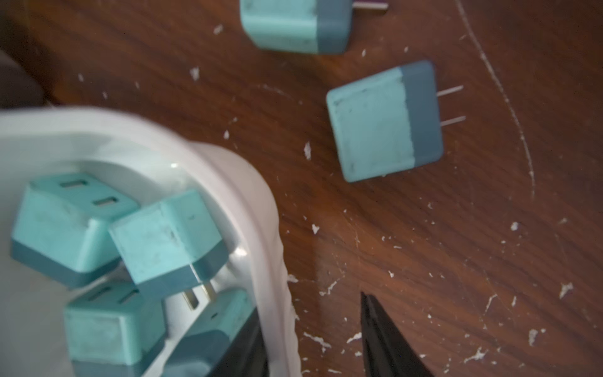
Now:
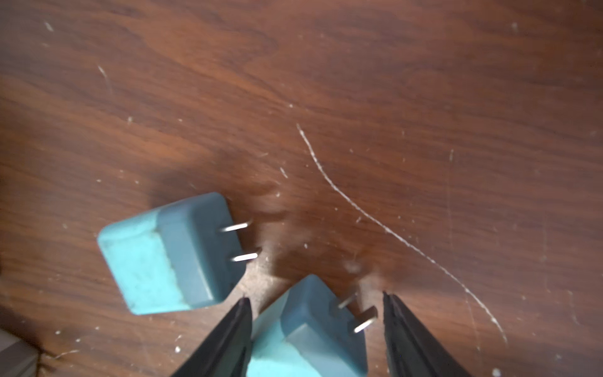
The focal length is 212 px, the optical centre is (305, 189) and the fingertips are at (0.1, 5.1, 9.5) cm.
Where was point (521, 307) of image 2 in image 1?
[555, 165]
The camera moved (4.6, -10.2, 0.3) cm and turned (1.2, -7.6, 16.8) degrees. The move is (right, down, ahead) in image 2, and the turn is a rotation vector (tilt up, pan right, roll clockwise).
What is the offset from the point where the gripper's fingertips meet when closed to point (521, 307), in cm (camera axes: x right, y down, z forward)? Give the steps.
In image 1: (555, 165)
Lens distortion: small
Corrected for the turn = (555, 165) rotated by (-1.2, 7.6, -16.8) degrees = (611, 77)
Disparity in y = 77 − 307 = -230 px
Pixels from centre = 77 − 189 = -112 px
Depth = (focal length × move down − pixels from centre × move ahead) ÷ disparity = (212 × (-10.2) − (-112) × 0.3) ÷ (-230) = (-2162.4 − (-33.6)) ÷ (-230) = -2128.8 ÷ (-230) = 9.3 cm
Right of the camera ≈ 9.5 cm
Down from the camera ≈ 4.8 cm
From the fingertips = (right, down, depth) − fingertips = (9.5, 4.8, 9.3) − (0.1, 5.1, 9.5) = (9.4, -0.3, -0.2) cm
Between the fingers? no
